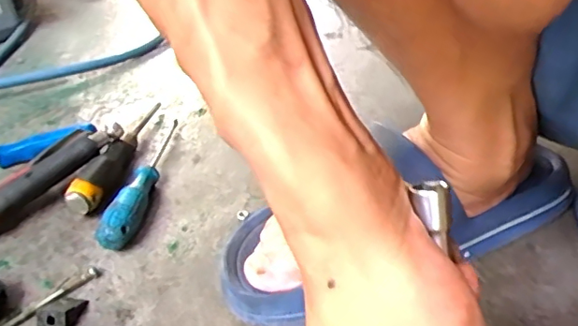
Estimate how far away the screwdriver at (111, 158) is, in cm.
53.3
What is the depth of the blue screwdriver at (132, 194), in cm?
49.6
